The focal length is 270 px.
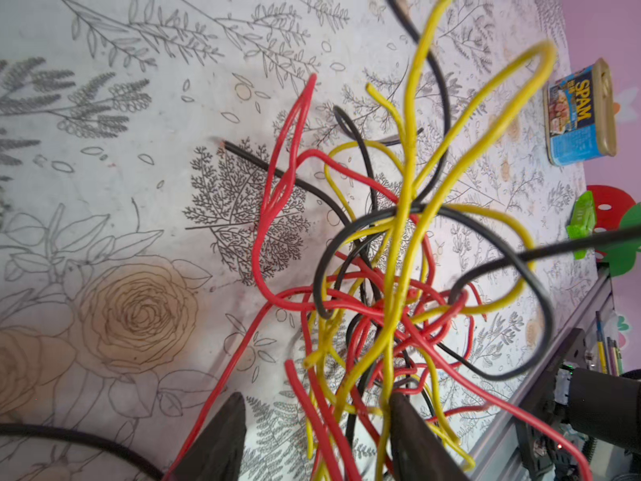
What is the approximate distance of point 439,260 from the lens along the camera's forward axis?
205 mm

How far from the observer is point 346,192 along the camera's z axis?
158mm

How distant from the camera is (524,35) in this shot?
0.324 meters

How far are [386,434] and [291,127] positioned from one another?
12.9cm

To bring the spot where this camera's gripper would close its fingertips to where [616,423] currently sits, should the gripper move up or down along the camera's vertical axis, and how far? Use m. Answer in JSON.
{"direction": "down", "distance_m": 0.106}

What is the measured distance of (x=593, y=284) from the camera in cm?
42.8

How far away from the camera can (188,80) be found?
11.5 cm

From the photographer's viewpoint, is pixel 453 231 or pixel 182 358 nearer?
pixel 182 358

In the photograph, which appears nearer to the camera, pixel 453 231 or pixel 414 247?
pixel 414 247

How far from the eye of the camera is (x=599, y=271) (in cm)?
46.8

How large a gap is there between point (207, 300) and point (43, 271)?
0.170 ft

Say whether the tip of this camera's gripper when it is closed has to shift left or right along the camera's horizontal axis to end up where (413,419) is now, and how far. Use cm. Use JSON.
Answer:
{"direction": "right", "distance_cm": 2.6}

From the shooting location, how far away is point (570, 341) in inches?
13.20

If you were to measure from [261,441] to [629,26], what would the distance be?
26.64 inches

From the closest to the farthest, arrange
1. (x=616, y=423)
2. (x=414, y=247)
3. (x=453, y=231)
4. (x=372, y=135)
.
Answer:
1. (x=414, y=247)
2. (x=372, y=135)
3. (x=453, y=231)
4. (x=616, y=423)

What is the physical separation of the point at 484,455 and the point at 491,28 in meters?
0.372

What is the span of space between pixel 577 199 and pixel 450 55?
13.14 inches

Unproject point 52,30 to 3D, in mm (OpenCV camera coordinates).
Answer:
(-90, -66, 92)

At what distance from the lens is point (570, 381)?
11.23 inches

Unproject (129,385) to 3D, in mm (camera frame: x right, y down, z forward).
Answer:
(-70, 49, 95)

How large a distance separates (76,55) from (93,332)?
0.090 metres

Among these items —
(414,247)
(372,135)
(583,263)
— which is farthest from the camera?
(583,263)

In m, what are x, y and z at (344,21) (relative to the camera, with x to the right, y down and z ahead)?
(0.014, -0.122, 0.167)

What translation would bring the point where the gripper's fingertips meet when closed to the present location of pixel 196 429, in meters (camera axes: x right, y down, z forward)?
(-0.048, 0.016, 0.013)

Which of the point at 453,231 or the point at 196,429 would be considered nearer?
the point at 196,429

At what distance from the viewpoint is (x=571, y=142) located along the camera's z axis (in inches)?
12.80

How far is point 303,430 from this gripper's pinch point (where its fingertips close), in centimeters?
5.3
